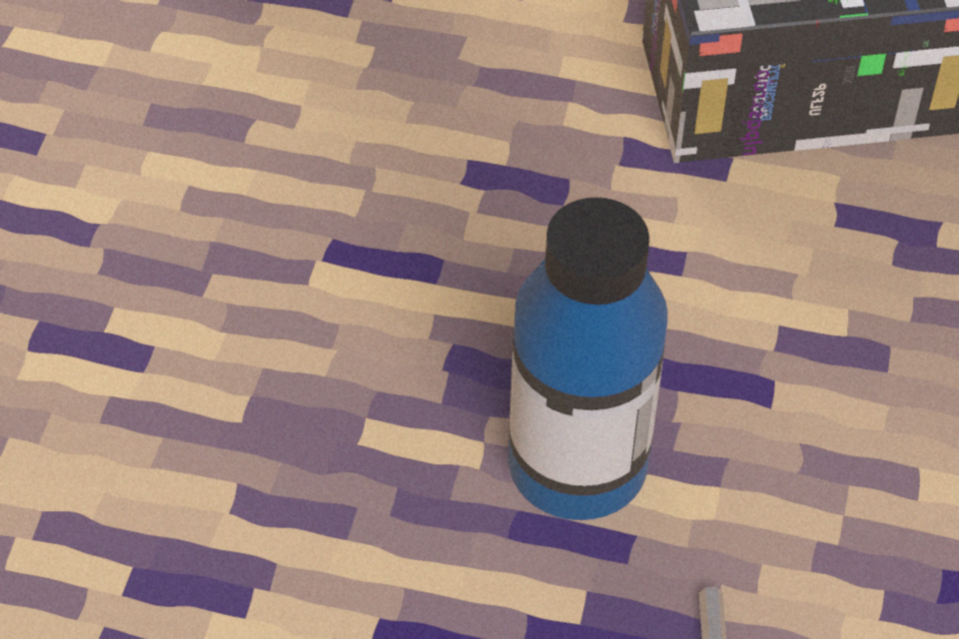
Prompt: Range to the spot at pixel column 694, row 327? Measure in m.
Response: 0.761

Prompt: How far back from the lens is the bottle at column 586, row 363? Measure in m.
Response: 0.647

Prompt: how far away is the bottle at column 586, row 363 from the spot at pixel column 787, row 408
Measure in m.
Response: 0.121

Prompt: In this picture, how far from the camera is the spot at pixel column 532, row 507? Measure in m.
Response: 0.716

